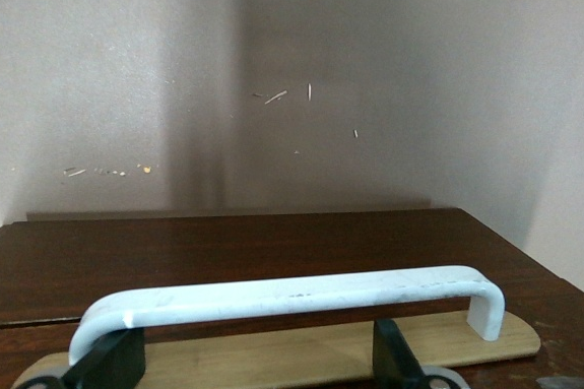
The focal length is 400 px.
the handle @ (155,307) vertical misalignment, end effector frame (mm) ... up by 22
the handle @ (155,307) lateral offset from jaws (mm) ... left by 32
camera range to the handle @ (155,307) (mm) ... 132
